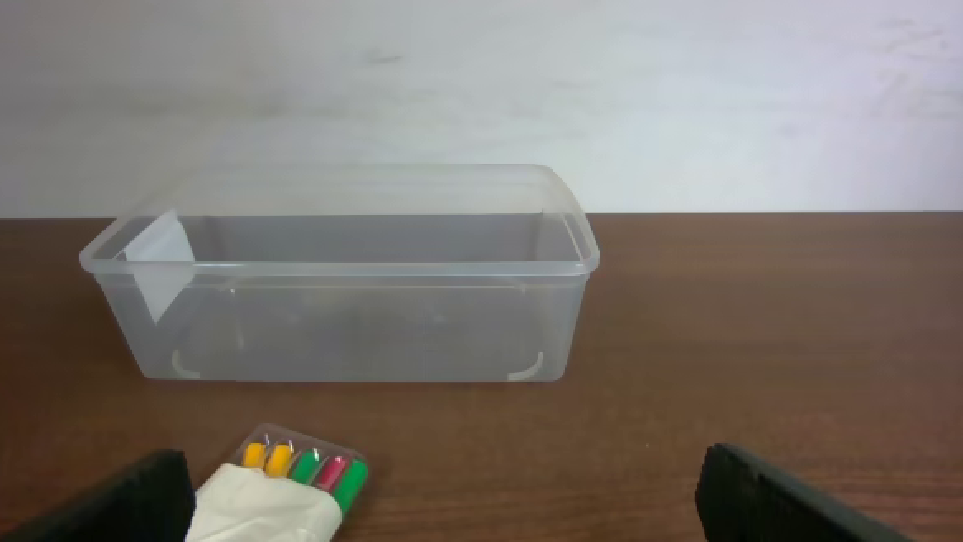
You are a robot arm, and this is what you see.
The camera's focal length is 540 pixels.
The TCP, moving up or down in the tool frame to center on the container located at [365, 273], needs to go 61 millimetres down.
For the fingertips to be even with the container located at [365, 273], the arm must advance 216 millimetres.
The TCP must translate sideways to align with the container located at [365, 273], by 49 millimetres left.
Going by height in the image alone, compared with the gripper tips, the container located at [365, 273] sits higher.
